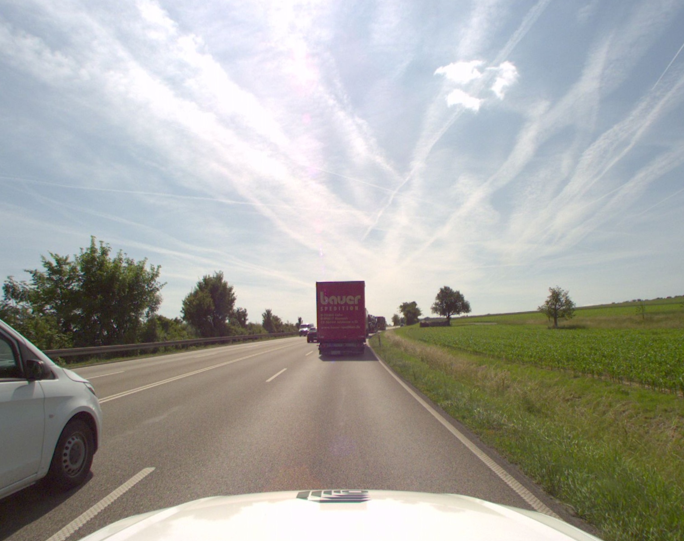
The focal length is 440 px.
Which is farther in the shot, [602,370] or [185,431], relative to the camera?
[602,370]

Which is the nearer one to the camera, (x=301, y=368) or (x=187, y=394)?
(x=187, y=394)

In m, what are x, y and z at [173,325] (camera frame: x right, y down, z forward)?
(-15.53, 4.96, 39.24)

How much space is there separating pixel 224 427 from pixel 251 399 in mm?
2746

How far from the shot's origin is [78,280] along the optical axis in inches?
1041

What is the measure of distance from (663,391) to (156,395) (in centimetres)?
1439

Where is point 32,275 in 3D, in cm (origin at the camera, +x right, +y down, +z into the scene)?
(-1847, 27, 2555)

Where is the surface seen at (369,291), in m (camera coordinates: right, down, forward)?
(1.33, 1.11, 22.73)

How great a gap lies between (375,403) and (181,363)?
1478 centimetres

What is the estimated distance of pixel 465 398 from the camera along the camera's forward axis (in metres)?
8.24

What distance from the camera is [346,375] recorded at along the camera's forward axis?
44.9ft

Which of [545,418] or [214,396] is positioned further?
[214,396]

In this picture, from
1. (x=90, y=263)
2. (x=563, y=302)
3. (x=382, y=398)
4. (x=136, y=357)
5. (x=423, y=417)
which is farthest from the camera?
(x=563, y=302)

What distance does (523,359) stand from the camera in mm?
23747

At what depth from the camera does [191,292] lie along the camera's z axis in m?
48.3

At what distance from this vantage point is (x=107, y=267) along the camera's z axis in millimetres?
27670

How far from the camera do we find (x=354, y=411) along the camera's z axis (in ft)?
25.2

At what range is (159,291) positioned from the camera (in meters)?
31.2

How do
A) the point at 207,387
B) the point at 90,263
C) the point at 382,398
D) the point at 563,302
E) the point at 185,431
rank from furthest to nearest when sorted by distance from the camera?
the point at 563,302, the point at 90,263, the point at 207,387, the point at 382,398, the point at 185,431

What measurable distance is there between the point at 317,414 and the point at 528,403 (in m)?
4.33

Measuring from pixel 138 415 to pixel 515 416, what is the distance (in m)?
6.49

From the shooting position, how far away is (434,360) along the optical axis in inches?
747

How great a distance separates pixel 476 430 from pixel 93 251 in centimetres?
2817
